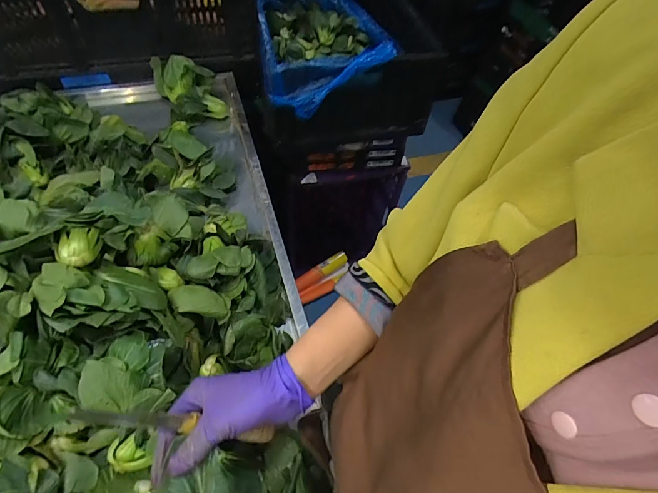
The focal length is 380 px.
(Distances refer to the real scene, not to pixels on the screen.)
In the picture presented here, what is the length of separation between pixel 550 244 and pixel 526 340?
1.98 inches

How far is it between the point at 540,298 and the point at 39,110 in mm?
922

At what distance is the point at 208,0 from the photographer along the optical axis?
0.788 m

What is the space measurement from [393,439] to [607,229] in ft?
0.623

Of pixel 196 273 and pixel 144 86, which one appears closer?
pixel 196 273

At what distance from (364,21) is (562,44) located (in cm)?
99.9

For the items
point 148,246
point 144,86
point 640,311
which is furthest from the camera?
point 144,86

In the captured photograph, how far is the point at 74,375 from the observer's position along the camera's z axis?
0.412 m

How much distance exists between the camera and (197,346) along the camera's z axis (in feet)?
1.770

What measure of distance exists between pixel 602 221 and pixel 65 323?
47.3cm

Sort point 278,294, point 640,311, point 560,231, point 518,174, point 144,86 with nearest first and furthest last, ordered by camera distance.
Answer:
point 640,311
point 560,231
point 518,174
point 278,294
point 144,86

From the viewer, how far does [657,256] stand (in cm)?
14.9

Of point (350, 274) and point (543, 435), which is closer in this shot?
point (543, 435)

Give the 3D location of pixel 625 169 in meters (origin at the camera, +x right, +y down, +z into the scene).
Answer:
(0.129, -0.034, 0.165)

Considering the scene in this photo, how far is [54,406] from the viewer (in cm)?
41.7

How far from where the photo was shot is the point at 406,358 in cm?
27.8

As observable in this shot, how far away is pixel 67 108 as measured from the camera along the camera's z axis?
0.772 meters

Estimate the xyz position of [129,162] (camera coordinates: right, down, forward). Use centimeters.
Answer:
(-38.5, -16.1, 73.1)

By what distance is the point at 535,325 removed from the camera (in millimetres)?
185

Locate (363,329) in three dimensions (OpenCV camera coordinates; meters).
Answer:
(0.034, 0.084, 0.381)

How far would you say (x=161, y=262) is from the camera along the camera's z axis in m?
0.562

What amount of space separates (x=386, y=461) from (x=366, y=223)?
1.290 meters

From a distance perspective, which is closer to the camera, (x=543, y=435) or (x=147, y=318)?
(x=543, y=435)
